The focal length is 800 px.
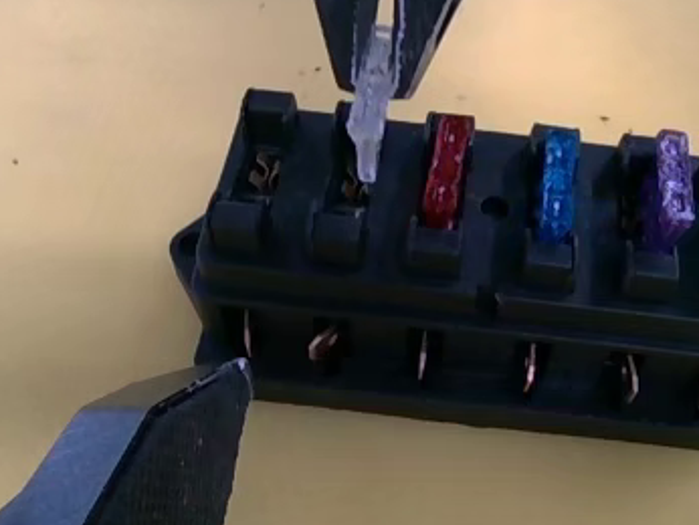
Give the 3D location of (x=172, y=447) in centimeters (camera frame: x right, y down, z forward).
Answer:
(-1.7, 1.8, 7.9)

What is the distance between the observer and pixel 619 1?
20.6cm

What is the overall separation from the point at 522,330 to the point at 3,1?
0.154m

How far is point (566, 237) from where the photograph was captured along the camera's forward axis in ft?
0.407

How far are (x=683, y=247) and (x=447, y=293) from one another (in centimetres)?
4.1

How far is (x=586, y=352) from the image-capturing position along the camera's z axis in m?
0.130

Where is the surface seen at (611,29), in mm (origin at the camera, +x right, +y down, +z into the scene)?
(66, -59, 199)

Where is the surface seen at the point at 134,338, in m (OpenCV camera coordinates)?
(-0.039, 0.014, 0.151)

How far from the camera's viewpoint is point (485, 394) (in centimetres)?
13.6

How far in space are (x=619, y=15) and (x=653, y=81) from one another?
0.082 feet

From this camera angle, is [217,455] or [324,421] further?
[324,421]

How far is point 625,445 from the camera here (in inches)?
5.40

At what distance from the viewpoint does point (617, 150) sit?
13.9 cm

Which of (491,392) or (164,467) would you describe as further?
(491,392)

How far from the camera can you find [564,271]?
0.394 feet

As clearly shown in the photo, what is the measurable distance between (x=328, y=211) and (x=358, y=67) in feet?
0.078

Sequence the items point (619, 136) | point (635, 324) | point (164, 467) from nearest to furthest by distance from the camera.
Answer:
point (164, 467) < point (635, 324) < point (619, 136)

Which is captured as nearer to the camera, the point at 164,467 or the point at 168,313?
the point at 164,467

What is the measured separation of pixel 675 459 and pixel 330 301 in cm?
6.8

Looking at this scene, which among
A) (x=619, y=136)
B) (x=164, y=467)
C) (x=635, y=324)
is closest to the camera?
(x=164, y=467)

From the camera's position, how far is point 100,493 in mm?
67

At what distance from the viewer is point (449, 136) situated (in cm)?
13.3

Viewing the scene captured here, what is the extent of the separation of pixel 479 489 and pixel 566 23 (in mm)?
125
